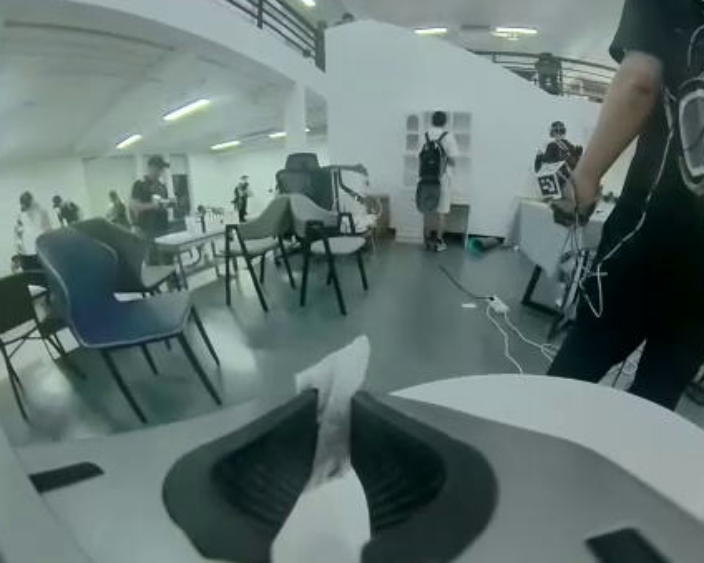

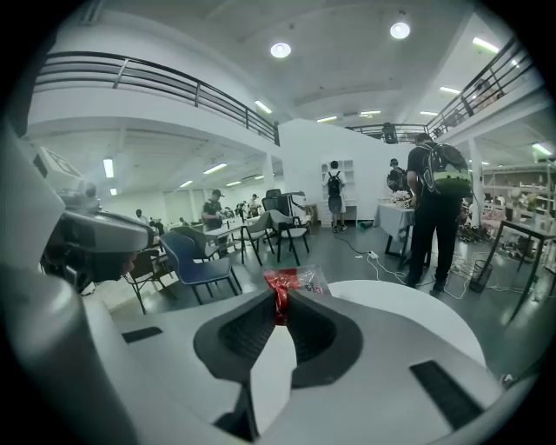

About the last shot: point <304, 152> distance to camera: 4.1 meters
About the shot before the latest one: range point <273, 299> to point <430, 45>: 4.4 meters
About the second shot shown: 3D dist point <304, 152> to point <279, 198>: 2.4 meters
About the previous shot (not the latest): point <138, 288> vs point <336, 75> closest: point <138, 288>
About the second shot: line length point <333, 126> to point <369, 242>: 3.7 meters
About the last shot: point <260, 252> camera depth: 2.5 meters
